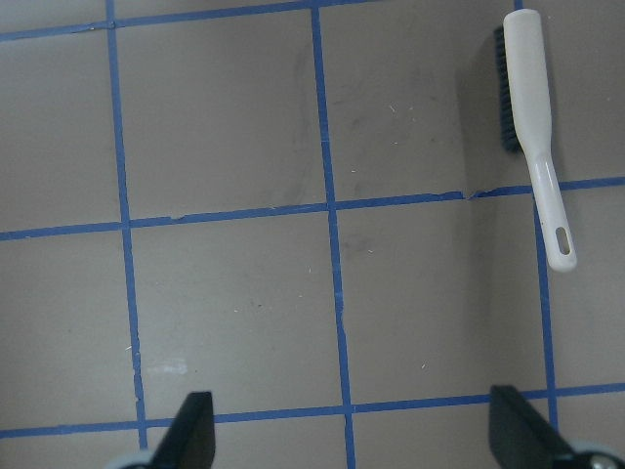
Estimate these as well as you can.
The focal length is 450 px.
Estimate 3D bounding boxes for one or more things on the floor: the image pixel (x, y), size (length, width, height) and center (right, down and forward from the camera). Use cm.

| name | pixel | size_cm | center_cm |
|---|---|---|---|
| white cleaning brush | [526, 116] | [26.6, 3.6, 9.0] | [23.3, -10.0, 47.7] |

